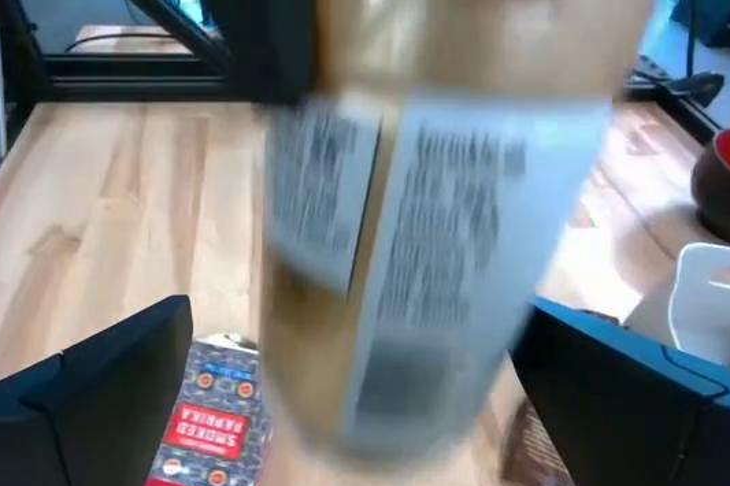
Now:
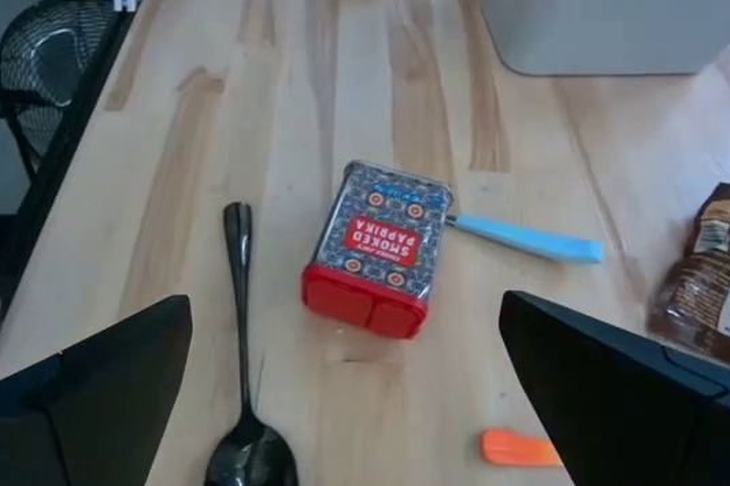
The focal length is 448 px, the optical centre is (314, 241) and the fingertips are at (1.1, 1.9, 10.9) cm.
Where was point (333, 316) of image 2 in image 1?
out of view
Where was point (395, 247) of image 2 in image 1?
[221, 436]
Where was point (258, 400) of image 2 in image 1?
out of view
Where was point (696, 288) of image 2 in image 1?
[542, 432]
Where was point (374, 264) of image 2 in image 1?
[196, 462]
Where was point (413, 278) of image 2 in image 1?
[237, 473]
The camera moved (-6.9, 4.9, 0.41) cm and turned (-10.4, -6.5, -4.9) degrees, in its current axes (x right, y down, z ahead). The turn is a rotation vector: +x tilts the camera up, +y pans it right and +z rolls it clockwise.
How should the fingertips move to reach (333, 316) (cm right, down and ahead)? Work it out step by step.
In image 1: out of view, so can't triangulate
Estimated depth ≈ 25.3 cm
Right of the camera = (x − centre x) × depth / focal length = (333 − 314) × 25.3 / 448 = 1.1 cm
Down from the camera = (y − centre y) × depth / focal length = (316 − 241) × 25.3 / 448 = 4.2 cm
From the fingertips = (right, down, depth) − fingertips = (1.1, 4.2, 25.3) − (1.1, 1.9, 10.9) = (0.0, 2.3, 14.4) cm
Between the fingers? no
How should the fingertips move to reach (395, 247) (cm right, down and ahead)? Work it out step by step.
In image 1: (221, 436)
Lens distortion: small
Corrected for the turn = (221, 436) rotated by (10.4, 6.5, 4.9) degrees = (265, 337)
Disparity in x = 265 − 395 = -130 px
Pixels from centre = 265 − 314 = -49 px
Depth = (focal length × move right − pixels from centre × move ahead) / disparity = (448 × (-6.9) − (-49) × 0.41) / (-130) = (-3091.2 − (-20.09)) / (-130) = -3071.11 / (-130) = 23.6 cm
Right of the camera = (x − centre x) × depth / focal length = (395 − 314) × 23.6 / 448 = 4.3 cm
Down from the camera = (y − centre y) × depth / focal length = (247 − 241) × 23.6 / 448 = 0.3 cm
From the fingertips = (right, down, depth) − fingertips = (4.3, 0.3, 23.6) − (1.1, 1.9, 10.9) = (3.2, -1.6, 12.7) cm
Between the fingers? no
